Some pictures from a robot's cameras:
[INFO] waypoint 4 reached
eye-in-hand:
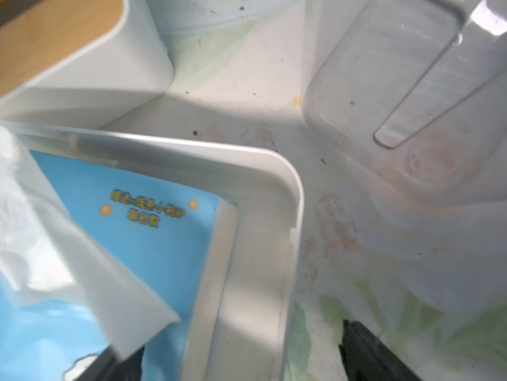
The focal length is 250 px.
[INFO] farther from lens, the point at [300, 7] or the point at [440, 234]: the point at [300, 7]
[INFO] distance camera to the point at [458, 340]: 14.3 centimeters
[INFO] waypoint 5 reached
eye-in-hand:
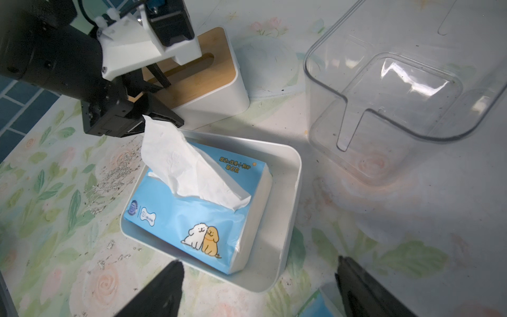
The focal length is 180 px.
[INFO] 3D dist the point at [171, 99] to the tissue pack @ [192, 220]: 14.9 centimeters
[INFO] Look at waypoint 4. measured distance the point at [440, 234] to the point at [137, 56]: 20.1 centimeters
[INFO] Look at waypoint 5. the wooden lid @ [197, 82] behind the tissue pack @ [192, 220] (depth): 6.1 centimeters
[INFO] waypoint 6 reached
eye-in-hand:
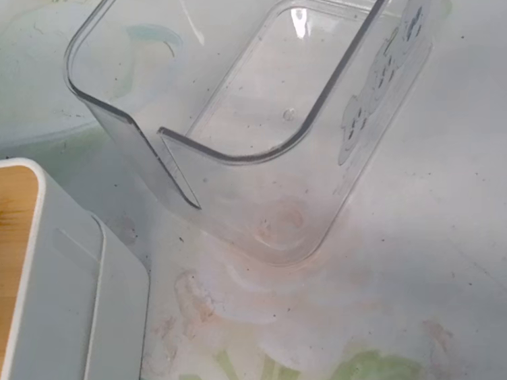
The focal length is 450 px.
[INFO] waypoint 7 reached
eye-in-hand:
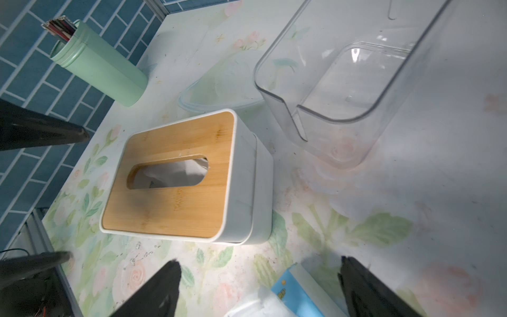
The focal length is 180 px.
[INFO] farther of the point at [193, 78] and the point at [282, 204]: the point at [193, 78]
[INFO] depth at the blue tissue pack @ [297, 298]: 14.0 centimeters
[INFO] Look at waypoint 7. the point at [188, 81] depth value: 43.0 centimeters
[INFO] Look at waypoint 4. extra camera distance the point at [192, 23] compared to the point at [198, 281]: 9.0 centimeters
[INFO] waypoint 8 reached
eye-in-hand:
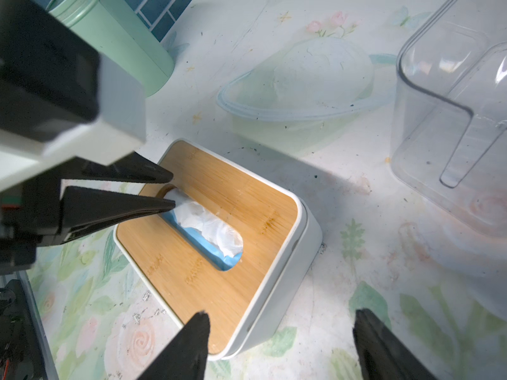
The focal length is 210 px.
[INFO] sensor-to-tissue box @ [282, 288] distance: 16.2 centimeters
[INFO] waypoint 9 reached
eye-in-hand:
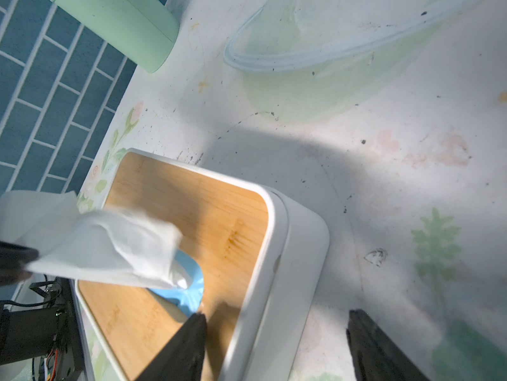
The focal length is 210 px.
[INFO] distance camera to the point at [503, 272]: 9.0 centimeters
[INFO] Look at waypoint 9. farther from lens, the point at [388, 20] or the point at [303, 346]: the point at [388, 20]
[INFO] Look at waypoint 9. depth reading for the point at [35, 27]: 45.1 centimeters
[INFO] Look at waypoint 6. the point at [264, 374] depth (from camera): 23.1 centimeters
